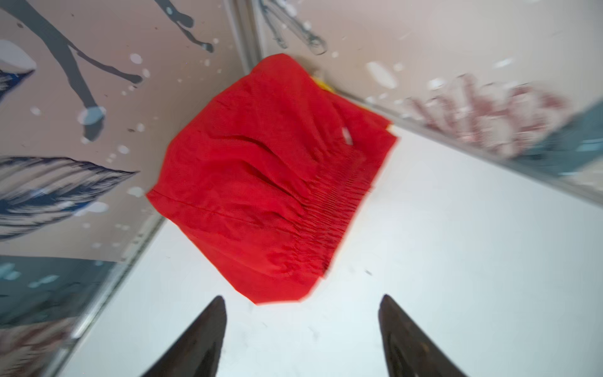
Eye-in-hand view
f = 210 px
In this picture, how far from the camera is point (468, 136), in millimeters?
Roughly 408 millimeters.
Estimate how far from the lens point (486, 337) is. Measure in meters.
About 0.287 meters.
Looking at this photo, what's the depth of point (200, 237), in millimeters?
Approximately 276 millimeters.
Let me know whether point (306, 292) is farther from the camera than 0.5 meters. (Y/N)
N
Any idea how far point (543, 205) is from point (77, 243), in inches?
approx 28.6 inches
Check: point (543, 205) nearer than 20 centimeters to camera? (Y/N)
N
